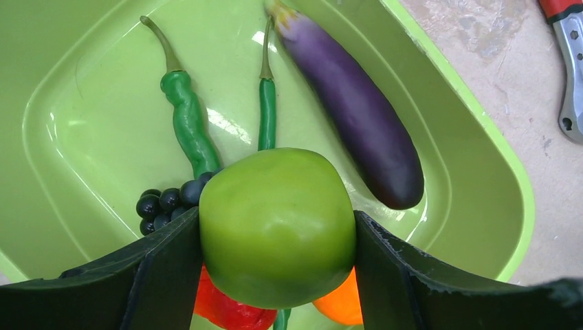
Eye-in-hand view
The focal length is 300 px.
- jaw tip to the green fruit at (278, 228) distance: 38 mm
